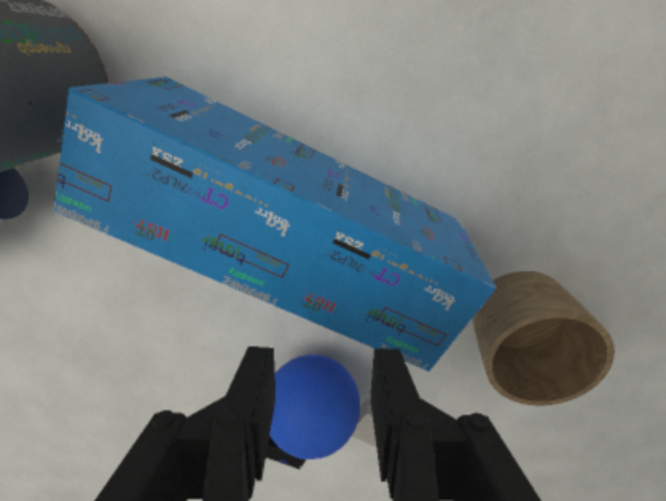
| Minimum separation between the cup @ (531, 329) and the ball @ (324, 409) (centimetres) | 7.1 |
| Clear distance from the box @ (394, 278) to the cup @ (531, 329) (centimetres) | 3.1 |
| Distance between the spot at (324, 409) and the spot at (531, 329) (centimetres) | 12.4 |
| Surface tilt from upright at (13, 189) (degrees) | 0 |
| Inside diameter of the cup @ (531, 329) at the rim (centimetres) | 5.1 |
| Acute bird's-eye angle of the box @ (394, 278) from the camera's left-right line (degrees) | 25 |
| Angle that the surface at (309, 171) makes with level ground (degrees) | 90 |
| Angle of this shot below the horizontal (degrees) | 63 |
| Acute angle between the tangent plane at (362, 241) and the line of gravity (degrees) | 90 |
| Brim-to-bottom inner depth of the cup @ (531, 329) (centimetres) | 3.7 |
